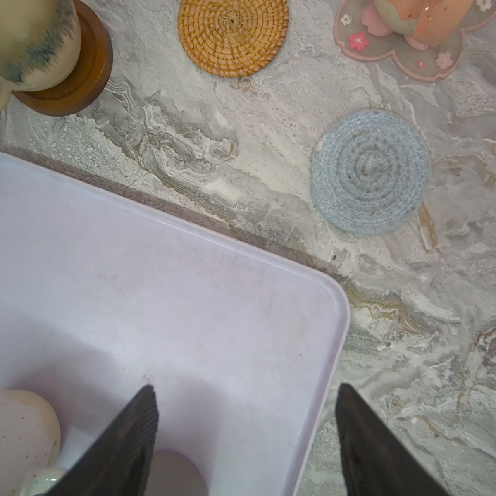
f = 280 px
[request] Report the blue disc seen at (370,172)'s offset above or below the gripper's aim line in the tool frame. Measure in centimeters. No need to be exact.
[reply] Move the gripper 3 centimeters up.
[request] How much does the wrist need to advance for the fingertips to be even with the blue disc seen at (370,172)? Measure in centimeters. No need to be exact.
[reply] 19 centimeters along the approach axis.
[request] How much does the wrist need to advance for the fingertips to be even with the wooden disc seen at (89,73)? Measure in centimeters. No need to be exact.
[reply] 24 centimeters along the approach axis.
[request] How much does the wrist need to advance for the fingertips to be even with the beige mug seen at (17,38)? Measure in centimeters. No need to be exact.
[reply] 17 centimeters along the approach axis.
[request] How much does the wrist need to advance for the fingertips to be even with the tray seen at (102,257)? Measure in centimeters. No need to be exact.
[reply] 17 centimeters along the approach axis.
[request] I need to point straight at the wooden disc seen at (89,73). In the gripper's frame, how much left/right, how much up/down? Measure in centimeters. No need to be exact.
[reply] You'd move 15 centimeters left and 10 centimeters up.
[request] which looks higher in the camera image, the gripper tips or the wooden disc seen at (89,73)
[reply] In the camera image, the wooden disc seen at (89,73) appears higher than the gripper tips.
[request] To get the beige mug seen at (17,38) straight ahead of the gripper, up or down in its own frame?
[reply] It's up in the gripper's frame.
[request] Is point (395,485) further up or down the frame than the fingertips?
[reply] In the frame, point (395,485) appears further down.
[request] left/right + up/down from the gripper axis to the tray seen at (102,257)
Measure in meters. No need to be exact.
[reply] Move the gripper 0.13 meters left and 0.04 meters down.
